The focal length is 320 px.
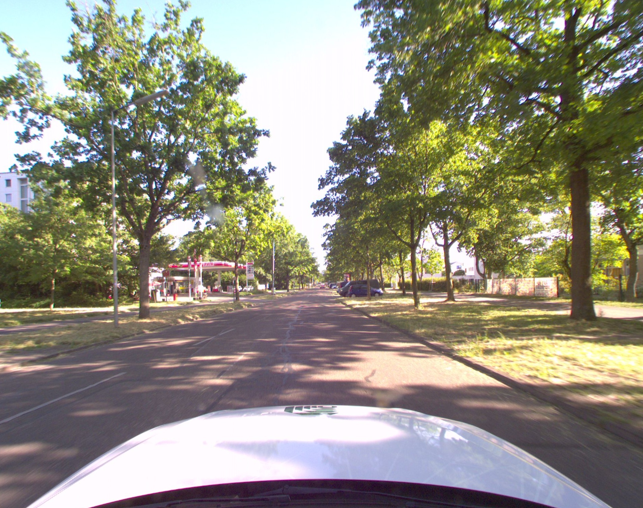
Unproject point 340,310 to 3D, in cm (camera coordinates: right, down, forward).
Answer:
(104, 330, 1869)

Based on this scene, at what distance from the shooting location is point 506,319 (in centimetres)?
1196

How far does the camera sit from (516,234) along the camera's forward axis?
1206 inches

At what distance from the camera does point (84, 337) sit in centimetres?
1018

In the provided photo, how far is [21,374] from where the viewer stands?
6197mm

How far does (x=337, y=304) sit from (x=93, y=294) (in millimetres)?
30204

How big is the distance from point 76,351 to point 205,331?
3.86 meters

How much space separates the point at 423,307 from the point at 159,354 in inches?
585

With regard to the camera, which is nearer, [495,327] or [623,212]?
[495,327]

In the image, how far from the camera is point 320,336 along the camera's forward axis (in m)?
9.33

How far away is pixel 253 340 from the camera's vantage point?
867 centimetres

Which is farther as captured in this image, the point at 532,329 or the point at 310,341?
the point at 532,329

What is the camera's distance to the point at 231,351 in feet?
24.1

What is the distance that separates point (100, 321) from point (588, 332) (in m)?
18.6

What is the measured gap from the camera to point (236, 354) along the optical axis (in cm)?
695

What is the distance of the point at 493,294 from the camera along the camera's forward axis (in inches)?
1152

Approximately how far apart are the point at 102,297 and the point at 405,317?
30.6 m

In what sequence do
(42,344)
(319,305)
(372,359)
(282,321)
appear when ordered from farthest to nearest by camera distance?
(319,305), (282,321), (42,344), (372,359)

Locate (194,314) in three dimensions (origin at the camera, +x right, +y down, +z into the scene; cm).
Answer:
(-734, 344, 1794)

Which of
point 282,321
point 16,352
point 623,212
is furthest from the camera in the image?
point 623,212

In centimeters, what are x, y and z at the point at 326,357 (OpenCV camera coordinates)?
(9, 217, 671)

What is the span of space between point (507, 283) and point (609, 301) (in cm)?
1169

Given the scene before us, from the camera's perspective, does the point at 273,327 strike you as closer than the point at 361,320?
Yes
